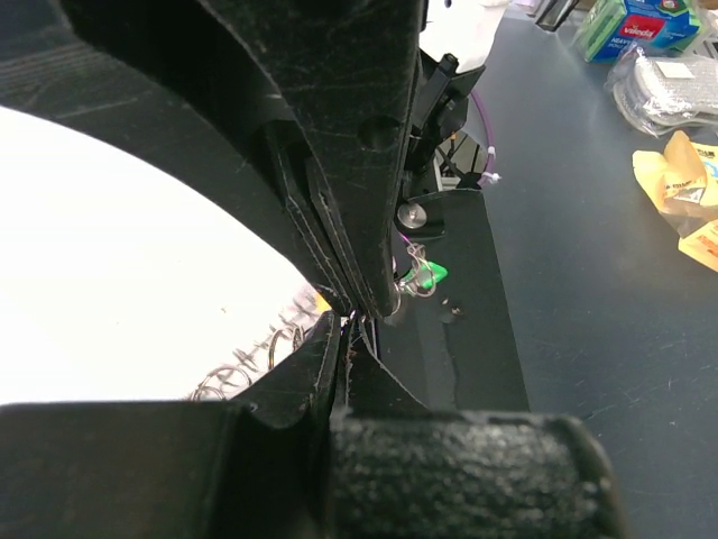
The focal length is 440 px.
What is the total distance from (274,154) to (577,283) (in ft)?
1.470

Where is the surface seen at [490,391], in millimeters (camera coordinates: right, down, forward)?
(120, 104, 392)

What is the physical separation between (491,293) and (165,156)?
40.2 centimetres

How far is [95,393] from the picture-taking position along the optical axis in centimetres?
33.7

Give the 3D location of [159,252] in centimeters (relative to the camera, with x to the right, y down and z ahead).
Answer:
(-17.6, -2.0, 39.2)

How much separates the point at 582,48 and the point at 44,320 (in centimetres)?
72.5

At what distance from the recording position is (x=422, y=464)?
0.101 feet

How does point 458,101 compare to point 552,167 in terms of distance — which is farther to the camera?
point 552,167

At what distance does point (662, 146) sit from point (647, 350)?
28.3 cm

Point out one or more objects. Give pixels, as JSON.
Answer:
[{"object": "green key", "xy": [430, 273]}]

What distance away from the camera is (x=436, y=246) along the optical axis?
44.5cm

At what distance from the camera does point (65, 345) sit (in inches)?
13.66

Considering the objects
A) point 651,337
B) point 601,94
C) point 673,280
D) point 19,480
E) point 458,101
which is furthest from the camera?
point 601,94

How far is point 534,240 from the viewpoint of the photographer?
1.542 feet

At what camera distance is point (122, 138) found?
0.062 metres

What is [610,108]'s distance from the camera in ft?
1.904

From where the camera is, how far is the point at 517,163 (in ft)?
1.680

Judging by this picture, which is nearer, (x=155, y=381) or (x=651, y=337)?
(x=155, y=381)
